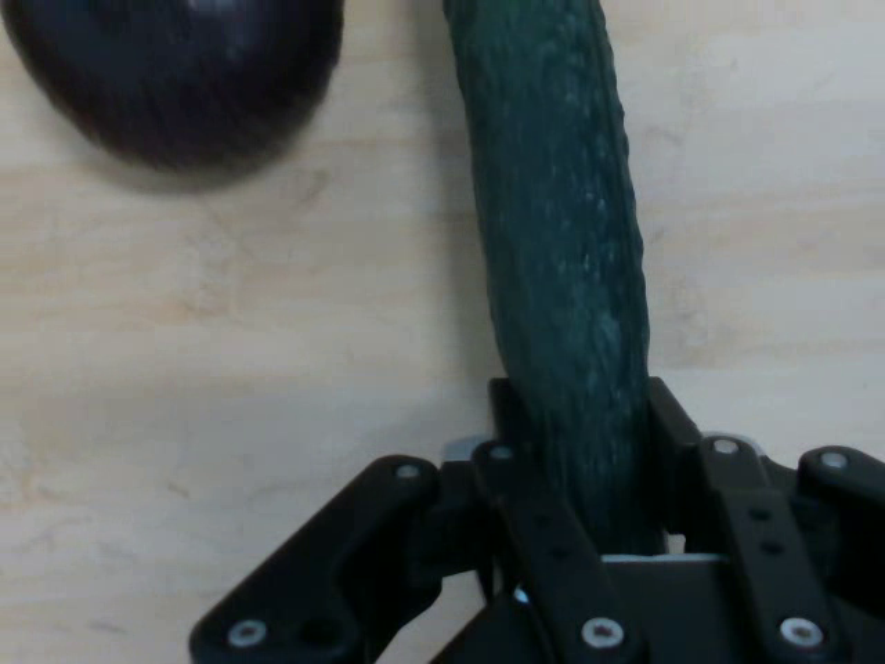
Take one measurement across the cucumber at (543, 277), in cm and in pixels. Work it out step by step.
Actual span ≈ 3.2 cm
Edges: (489, 286), (641, 262)
Span in the image = √((641 − 489)² + (286 − 262)²) = 154 px
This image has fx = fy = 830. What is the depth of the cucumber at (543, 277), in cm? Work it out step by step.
Distance = focal length × actual span ÷ span in the image = 830 × 3.2 ÷ 154 = 17.2 cm
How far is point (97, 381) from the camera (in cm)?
23.1
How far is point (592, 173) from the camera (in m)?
0.171
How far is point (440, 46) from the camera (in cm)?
25.4
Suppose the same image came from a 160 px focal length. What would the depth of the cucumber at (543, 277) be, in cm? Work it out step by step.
Distance = focal length × actual span ÷ span in the image = 160 × 3.2 ÷ 154 = 3.3 cm
